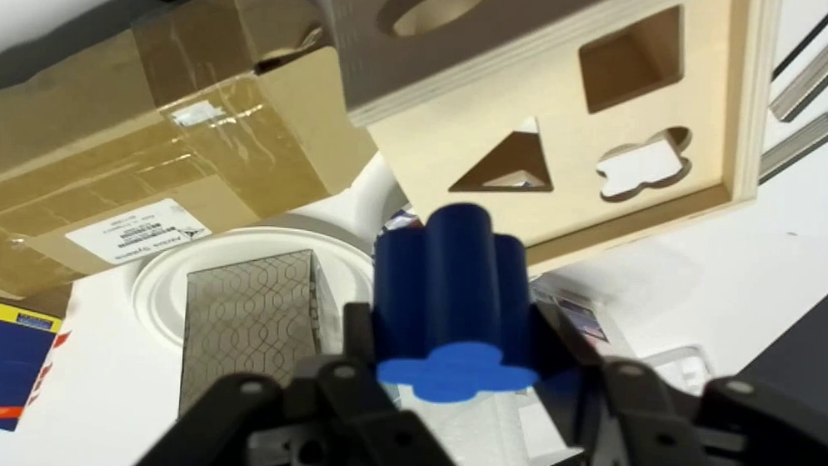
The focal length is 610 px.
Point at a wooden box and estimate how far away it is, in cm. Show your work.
Location: (555, 87)
Edges: (353, 120), (763, 120)
Size in the image = 763 − 353 = 410 px
True size ≈ 15.5 cm
Depth = focal length × true size ÷ size in the image = 610 × 15.5 ÷ 410 = 23.1 cm
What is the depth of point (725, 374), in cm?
77.3
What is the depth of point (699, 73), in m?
0.223
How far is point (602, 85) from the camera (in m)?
0.235
